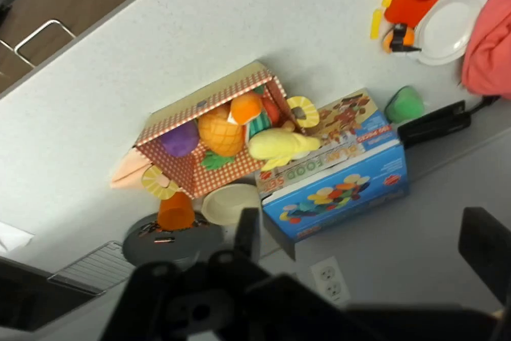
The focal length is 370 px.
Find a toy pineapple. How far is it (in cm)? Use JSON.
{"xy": [220, 132], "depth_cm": 66.6}
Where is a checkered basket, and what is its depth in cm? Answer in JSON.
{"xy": [202, 96], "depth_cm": 66.1}
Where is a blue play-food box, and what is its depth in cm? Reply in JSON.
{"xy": [337, 186], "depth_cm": 71.9}
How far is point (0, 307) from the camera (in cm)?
103.7
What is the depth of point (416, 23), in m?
0.672
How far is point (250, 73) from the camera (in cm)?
63.6
